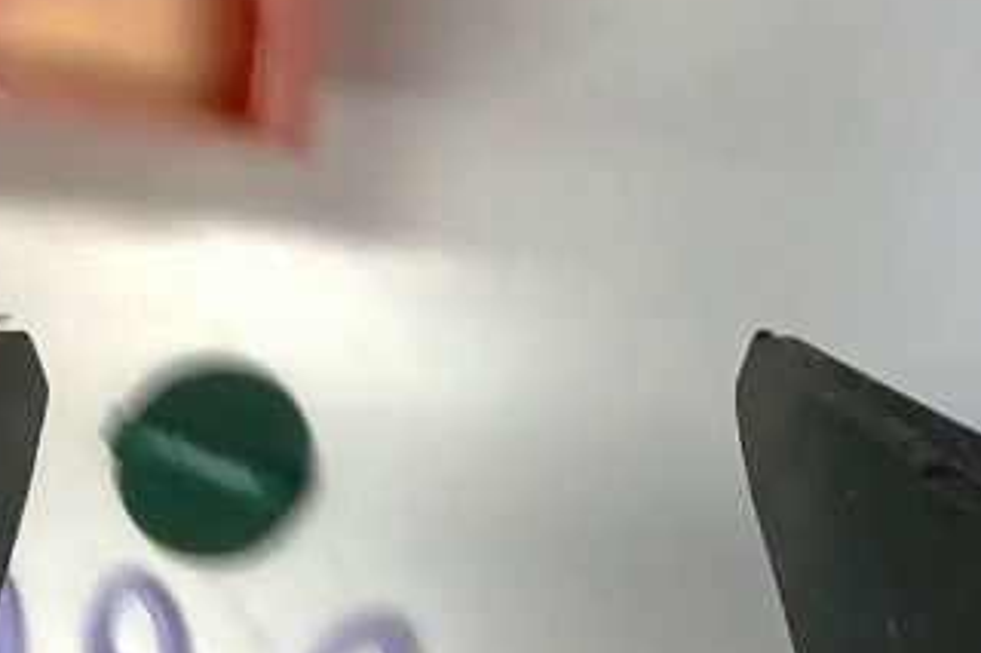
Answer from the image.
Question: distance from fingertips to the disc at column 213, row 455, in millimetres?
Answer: About 181 mm.

